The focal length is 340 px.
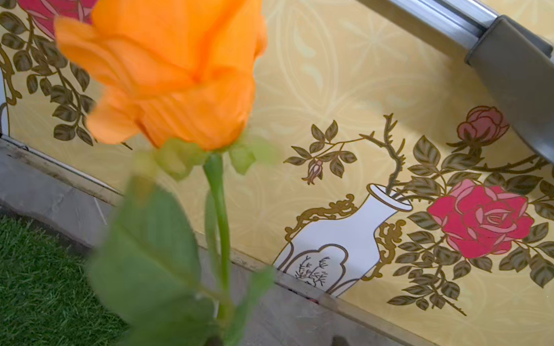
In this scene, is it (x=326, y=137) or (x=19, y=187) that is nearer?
(x=326, y=137)

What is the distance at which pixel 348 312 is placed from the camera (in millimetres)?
539

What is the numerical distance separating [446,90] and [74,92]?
0.42 m

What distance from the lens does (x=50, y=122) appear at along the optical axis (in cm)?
44.7

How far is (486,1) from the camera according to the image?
0.29m

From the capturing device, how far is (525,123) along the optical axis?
193 mm

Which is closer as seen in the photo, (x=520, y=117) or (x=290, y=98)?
(x=520, y=117)

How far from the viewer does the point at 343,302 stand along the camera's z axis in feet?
1.80

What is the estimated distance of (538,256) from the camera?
44.3 centimetres

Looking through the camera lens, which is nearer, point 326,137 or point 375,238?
point 326,137

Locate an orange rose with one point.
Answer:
(171, 48)

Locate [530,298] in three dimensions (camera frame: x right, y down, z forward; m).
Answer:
(0.360, 0.167, 0.492)

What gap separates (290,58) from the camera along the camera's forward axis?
0.34 metres

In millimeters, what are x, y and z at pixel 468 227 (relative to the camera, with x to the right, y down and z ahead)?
(243, 64, 434)

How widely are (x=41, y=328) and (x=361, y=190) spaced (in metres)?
0.38

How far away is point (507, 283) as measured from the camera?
0.48 meters

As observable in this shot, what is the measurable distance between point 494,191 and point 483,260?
11.6 cm

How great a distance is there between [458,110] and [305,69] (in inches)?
6.31
